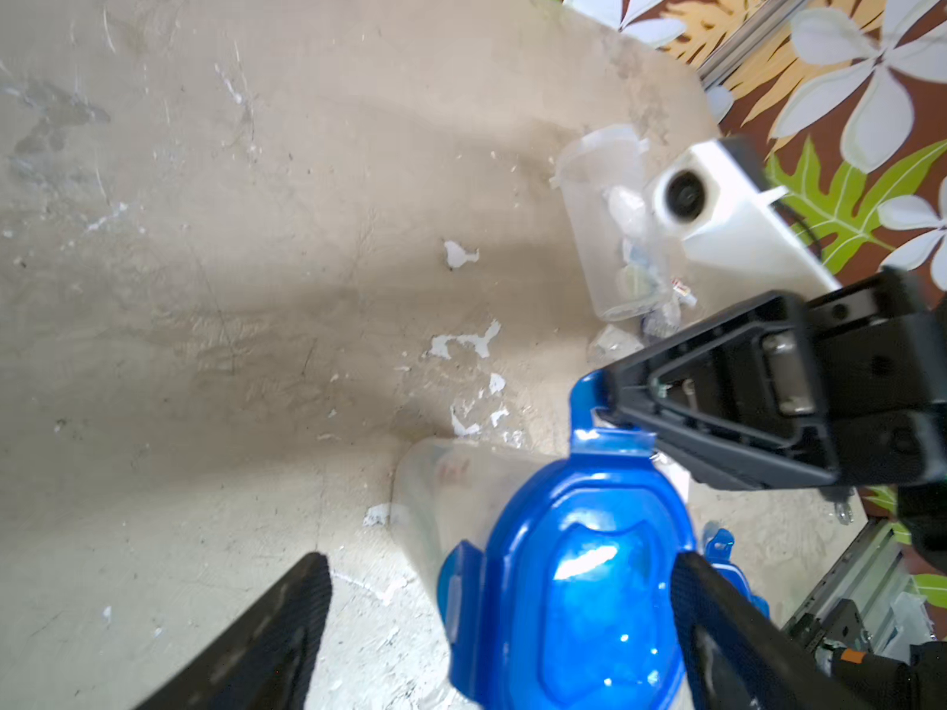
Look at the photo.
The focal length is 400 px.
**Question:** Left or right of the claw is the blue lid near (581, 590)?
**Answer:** right

